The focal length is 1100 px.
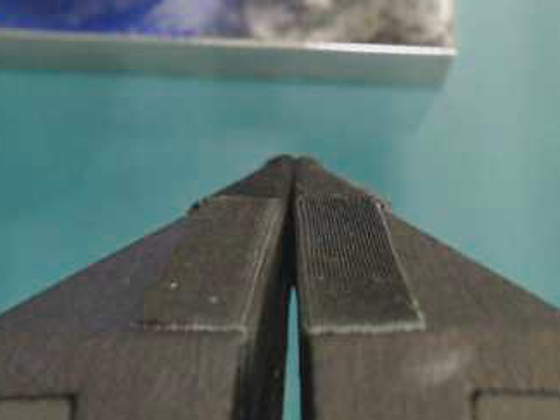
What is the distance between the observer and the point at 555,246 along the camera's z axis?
27.8 cm

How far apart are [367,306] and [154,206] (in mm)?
193

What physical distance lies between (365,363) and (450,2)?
0.208 metres

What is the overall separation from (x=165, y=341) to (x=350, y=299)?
0.68 inches

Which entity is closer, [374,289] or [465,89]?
[374,289]

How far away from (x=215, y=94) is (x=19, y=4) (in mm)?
55

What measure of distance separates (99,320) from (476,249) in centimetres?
19.7

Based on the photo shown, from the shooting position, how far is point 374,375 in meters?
0.083

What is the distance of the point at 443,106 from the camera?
290 millimetres

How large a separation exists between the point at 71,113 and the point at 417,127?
91mm

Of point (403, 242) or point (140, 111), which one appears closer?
point (403, 242)

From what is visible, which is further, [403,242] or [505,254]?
[505,254]

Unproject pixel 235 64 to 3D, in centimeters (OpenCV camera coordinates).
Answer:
(-1.1, -3.8, 28.5)

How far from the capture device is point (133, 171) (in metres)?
0.285

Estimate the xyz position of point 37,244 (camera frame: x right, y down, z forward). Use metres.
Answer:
(-0.061, 0.009, 0.279)

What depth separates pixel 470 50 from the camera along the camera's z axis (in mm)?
294

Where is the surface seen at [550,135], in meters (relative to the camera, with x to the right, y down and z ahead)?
(0.071, -0.020, 0.287)

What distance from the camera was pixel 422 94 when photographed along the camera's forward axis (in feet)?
0.953

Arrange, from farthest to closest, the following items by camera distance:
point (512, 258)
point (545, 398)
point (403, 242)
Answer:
1. point (512, 258)
2. point (403, 242)
3. point (545, 398)

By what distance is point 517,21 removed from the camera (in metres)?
0.297

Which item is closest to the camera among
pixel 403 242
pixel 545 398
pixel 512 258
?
pixel 545 398

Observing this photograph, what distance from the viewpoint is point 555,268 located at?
277 millimetres

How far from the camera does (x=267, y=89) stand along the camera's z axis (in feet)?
0.956
